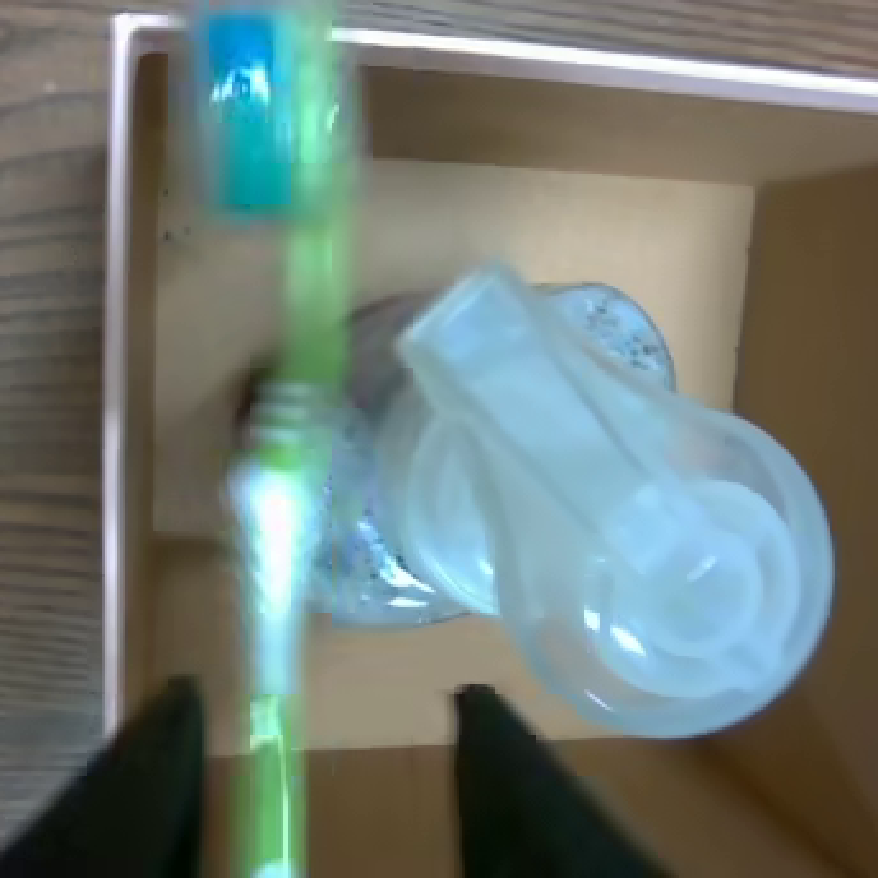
<question>How much do I need to move up or down, in my own frame, to center the gripper on the container seen at (846, 225)? [centimeters]</question>
<answer>2.3 cm up in the tool frame.</answer>
<question>what's the forward distance to the container seen at (846, 225) from the fingertips along the gripper's pointing direction
[centimeters]</question>
<answer>It's 14.5 cm.</answer>
<question>How far left or right of the fingertips is the container seen at (846, 225)? [centimeters]</question>
<answer>My estimate is 13.4 cm to the right.</answer>
